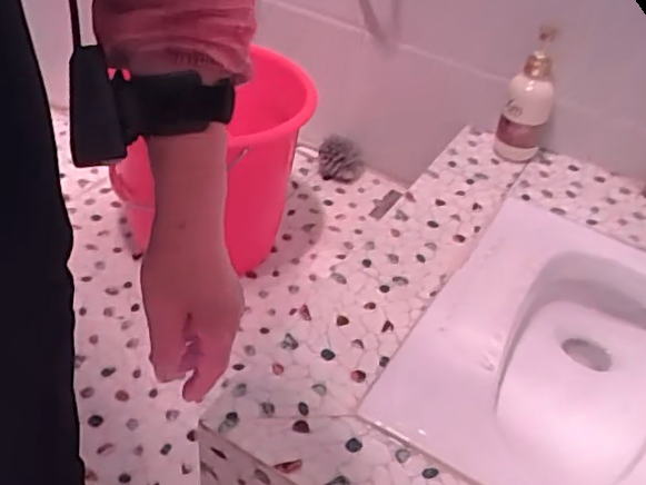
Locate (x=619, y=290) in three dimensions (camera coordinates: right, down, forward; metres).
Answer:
(0.437, 0.071, 0.998)

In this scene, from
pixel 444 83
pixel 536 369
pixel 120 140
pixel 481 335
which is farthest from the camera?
pixel 444 83

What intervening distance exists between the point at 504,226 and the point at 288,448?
490mm

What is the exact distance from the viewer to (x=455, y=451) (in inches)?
31.58

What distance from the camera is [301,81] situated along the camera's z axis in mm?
1000

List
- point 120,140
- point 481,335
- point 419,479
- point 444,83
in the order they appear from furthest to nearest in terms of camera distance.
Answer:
1. point 444,83
2. point 481,335
3. point 419,479
4. point 120,140

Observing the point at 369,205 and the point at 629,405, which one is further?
the point at 369,205

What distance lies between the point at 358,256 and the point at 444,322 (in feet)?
0.510

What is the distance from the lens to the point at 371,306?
852 mm

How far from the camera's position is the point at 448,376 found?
800 mm

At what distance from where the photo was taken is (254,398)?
28.89 inches

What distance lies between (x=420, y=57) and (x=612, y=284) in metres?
0.566

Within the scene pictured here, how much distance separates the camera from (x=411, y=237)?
3.183 ft

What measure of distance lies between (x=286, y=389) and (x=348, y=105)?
0.785 metres

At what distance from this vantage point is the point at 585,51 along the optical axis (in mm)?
1061

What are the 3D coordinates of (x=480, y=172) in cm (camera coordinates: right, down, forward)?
(25.6, -11.3, 109.7)

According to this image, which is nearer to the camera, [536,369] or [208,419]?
[208,419]

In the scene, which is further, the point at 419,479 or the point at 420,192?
the point at 420,192

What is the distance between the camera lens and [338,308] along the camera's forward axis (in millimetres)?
848

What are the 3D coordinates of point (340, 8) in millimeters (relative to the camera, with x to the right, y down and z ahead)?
(35, -455, 1316)

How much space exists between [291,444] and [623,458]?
1.267ft

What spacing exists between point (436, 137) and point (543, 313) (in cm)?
37.3

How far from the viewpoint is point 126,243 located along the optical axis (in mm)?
1161
